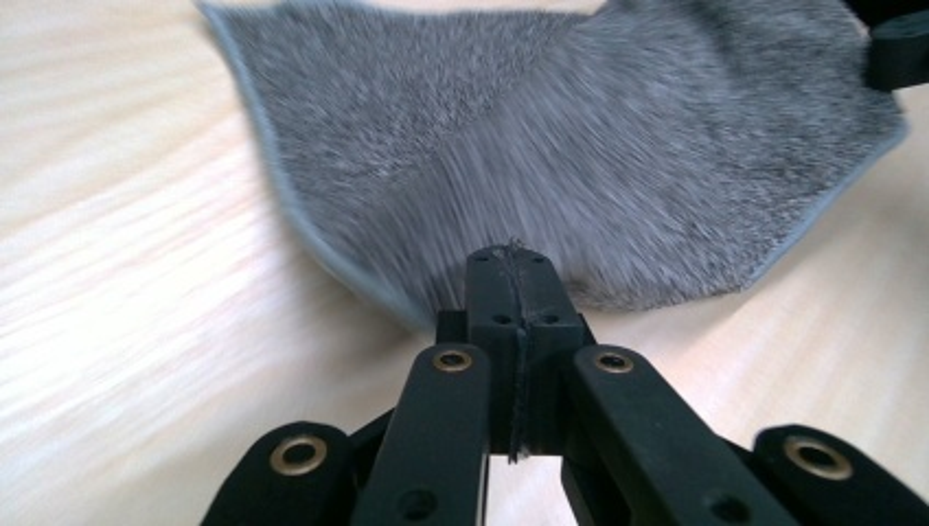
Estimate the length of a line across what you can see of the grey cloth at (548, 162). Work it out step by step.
Physical span ≈ 25.7 cm
Edges: (271, 164), (874, 160)
Span in pixels = √((874 - 271)² + (164 - 160)²) = 603 px
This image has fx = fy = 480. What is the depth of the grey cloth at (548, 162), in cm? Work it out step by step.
Distance from the camera = focal length · physical span / span in pixels = 480 · 25.7 / 603 = 20.5 cm
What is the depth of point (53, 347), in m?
0.129
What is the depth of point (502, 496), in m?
0.142
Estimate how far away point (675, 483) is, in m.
0.051
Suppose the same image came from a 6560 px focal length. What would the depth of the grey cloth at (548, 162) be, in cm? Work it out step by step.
Distance from the camera = focal length · physical span / span in pixels = 6560 · 25.7 / 603 = 279.6 cm
